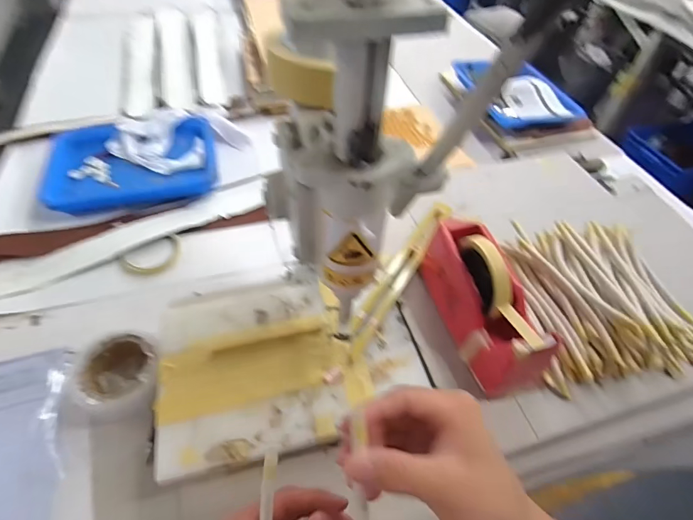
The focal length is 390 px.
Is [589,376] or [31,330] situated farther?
[31,330]

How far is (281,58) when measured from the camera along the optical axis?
0.321 metres

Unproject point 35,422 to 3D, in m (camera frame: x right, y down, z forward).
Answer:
(-0.357, 0.187, 0.452)

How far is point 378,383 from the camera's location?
1.481ft

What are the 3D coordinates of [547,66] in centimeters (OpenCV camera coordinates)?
(113.5, -108.9, 222.2)

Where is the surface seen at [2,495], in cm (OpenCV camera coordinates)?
(-36.6, 25.0, 41.9)

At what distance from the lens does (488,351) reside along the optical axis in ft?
1.403

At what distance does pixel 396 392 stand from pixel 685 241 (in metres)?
0.678

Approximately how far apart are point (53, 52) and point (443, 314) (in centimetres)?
118.0

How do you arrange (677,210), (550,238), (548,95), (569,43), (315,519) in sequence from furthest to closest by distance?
(569,43) > (548,95) > (677,210) > (550,238) > (315,519)

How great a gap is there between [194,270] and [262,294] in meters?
0.159

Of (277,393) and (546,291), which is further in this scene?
(546,291)

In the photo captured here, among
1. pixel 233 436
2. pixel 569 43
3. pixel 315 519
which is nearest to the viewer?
pixel 315 519

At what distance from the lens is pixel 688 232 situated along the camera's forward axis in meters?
0.654

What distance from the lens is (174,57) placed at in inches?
37.79

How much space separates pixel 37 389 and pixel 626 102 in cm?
215.5

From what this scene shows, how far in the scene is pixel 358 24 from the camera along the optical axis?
20.3 centimetres

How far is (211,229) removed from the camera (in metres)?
0.655

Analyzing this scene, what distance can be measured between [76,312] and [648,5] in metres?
2.136

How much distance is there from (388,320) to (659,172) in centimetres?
188.2

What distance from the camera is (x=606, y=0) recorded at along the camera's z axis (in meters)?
1.655

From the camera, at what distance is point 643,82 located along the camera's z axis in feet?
5.217
